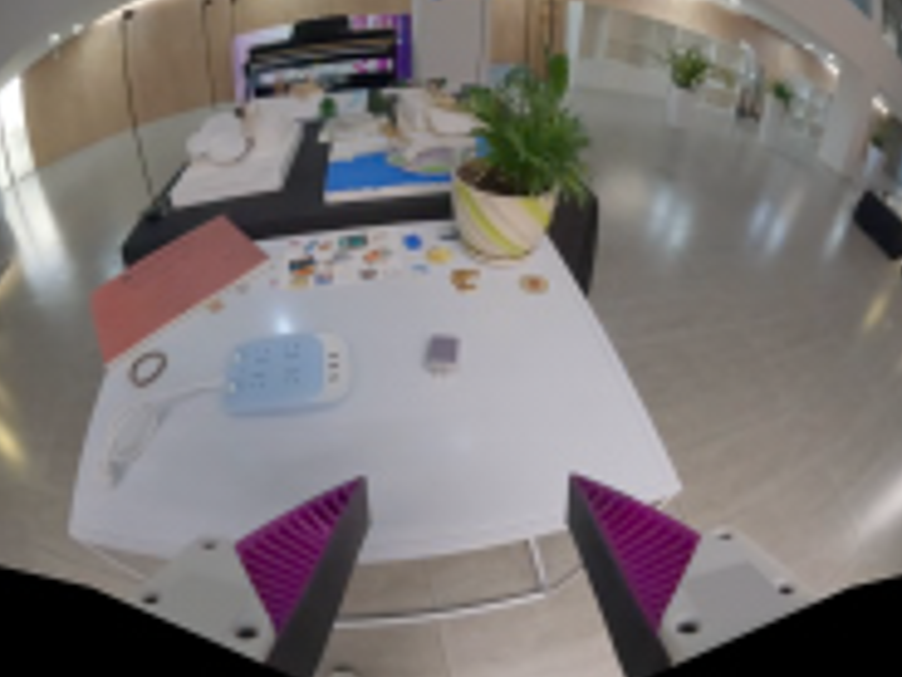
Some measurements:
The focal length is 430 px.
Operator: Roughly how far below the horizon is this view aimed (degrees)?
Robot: approximately 47°
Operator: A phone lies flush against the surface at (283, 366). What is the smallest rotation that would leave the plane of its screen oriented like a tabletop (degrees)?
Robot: approximately 4°
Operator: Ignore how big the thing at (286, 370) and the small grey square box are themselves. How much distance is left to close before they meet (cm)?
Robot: approximately 10.8 cm
